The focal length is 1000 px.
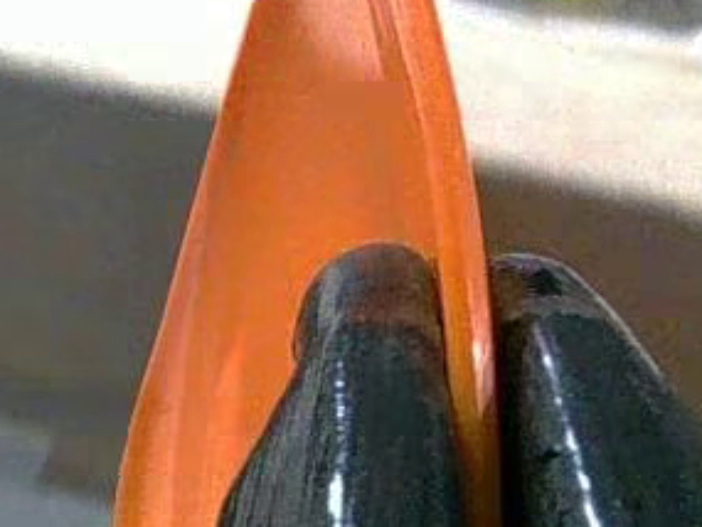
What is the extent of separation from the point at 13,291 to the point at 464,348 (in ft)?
1.060

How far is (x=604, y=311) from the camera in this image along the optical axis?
0.260 ft

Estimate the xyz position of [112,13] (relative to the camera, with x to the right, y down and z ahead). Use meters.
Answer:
(-0.094, -0.099, 0.392)

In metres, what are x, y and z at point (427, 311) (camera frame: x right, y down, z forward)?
(0.006, 0.004, 0.078)

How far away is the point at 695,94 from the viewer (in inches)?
17.07

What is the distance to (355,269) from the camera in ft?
0.274

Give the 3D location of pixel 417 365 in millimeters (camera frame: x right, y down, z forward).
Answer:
(5, 7, 71)

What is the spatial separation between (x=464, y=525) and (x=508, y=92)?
337 mm

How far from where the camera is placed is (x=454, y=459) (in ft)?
0.218

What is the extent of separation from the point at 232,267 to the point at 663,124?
222 millimetres

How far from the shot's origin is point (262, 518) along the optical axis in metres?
0.064

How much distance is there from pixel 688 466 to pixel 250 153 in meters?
0.155

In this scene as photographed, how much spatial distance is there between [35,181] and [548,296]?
293 millimetres

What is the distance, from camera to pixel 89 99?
0.326 metres

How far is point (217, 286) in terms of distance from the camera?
0.230 meters

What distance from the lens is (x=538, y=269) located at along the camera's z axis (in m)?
0.086

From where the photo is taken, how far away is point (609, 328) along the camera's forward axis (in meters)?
0.076
